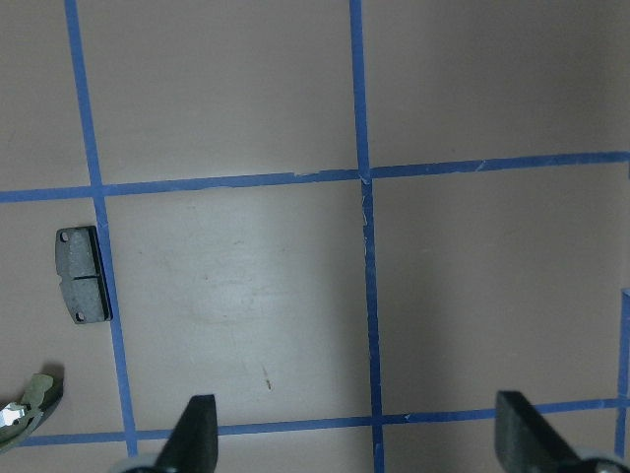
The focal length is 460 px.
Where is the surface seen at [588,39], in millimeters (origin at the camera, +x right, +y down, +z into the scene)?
(233, -171, 392)

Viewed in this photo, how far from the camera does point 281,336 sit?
0.43 metres

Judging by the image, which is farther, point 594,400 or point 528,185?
point 594,400

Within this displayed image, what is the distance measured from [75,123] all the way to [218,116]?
12.5cm

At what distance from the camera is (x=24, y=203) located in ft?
1.34

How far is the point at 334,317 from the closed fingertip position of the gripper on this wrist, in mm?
270

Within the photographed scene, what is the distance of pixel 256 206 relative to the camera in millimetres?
413

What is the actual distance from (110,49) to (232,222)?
0.18 m

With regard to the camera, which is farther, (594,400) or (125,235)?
(594,400)

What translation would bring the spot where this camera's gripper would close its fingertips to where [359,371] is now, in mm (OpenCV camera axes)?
(28, 70, 279)

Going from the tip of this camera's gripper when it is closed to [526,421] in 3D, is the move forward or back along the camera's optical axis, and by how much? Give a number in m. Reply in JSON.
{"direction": "back", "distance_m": 0.037}

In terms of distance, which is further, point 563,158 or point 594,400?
point 594,400

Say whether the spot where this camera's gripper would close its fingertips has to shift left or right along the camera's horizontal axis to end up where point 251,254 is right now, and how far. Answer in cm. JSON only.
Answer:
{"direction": "left", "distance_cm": 7.3}

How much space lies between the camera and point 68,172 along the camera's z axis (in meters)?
0.41

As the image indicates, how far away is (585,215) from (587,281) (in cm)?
6.3

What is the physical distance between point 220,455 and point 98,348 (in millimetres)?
159

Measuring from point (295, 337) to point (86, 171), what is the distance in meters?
0.24

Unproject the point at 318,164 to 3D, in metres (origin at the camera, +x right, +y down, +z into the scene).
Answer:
(0.001, -0.066, 0.407)

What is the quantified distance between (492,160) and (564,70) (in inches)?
3.80

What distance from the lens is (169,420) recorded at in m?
0.45

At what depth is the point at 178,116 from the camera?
0.40 meters

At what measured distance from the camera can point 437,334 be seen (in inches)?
17.08

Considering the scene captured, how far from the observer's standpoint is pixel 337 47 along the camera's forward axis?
15.42 inches

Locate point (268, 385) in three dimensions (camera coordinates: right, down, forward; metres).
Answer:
(-0.048, 0.142, 0.440)

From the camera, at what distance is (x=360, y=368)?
0.44 m
